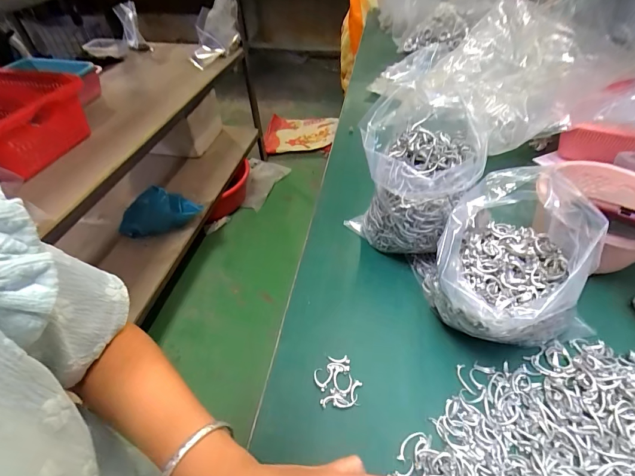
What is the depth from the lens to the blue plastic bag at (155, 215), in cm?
115.9
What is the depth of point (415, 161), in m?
0.344
